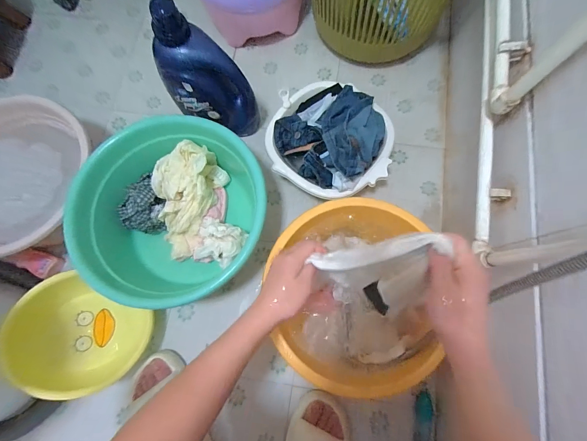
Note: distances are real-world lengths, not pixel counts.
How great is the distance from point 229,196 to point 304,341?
0.388 m

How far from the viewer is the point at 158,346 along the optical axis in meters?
0.638

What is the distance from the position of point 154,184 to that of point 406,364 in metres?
0.623

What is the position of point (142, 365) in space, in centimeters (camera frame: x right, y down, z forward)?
(-31.6, 30.6, 61.1)

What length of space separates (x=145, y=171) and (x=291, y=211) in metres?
0.358

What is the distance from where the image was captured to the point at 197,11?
0.879 meters

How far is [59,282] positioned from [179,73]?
1.575 feet

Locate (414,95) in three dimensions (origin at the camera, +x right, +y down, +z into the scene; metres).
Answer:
(0.330, -0.340, 0.770)

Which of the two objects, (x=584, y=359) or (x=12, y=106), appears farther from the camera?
(x=12, y=106)

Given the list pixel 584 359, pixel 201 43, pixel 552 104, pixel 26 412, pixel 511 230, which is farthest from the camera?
pixel 26 412

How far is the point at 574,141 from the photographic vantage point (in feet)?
1.101

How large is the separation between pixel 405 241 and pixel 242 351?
22.8 cm

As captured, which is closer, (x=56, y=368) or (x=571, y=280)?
(x=571, y=280)

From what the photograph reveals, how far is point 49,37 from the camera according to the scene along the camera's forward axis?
888mm

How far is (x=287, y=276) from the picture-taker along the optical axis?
374 mm

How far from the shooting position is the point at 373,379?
505 mm

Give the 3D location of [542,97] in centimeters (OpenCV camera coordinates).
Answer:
(35.3, -17.3, 39.2)

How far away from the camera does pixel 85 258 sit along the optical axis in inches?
22.29

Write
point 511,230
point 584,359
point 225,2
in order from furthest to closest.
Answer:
point 225,2
point 511,230
point 584,359

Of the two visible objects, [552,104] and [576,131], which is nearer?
[576,131]

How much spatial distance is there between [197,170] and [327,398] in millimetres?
554

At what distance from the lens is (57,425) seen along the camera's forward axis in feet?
1.939

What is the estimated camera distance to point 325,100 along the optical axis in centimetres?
63.1
